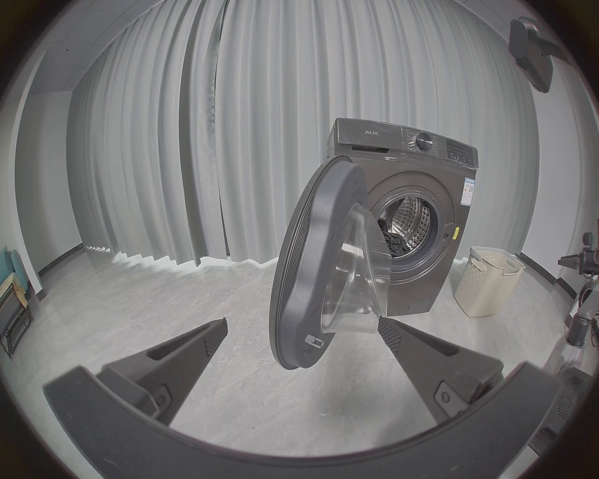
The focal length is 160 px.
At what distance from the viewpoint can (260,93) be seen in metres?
0.777

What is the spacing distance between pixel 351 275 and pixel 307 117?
97.4 cm

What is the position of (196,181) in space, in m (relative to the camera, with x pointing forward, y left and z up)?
(0.967, 0.696, 0.396)

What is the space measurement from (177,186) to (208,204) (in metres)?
0.241

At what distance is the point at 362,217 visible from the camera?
26.3 centimetres

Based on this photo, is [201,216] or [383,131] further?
[201,216]

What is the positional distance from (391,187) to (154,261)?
1871 millimetres

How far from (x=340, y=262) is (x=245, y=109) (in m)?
1.088

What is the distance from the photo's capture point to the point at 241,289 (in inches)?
38.31

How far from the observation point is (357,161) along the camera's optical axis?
468mm

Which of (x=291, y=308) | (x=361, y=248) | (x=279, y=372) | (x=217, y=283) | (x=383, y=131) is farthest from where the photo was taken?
(x=217, y=283)

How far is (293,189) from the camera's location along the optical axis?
39.53 inches

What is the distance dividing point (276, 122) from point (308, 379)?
1286 millimetres

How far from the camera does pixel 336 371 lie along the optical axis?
50.9cm

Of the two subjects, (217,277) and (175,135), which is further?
(217,277)

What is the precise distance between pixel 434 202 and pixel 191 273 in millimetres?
1520

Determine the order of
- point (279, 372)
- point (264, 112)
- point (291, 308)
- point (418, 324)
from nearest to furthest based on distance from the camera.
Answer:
1. point (291, 308)
2. point (279, 372)
3. point (418, 324)
4. point (264, 112)

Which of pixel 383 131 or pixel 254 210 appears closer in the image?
pixel 383 131

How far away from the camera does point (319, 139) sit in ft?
2.825

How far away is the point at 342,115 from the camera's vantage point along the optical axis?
0.801m

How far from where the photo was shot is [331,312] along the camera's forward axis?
241 mm

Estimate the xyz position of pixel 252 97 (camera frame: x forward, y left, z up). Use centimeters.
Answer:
(77.3, 27.5, 86.4)

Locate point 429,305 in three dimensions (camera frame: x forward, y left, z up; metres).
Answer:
(0.671, -0.692, -0.347)
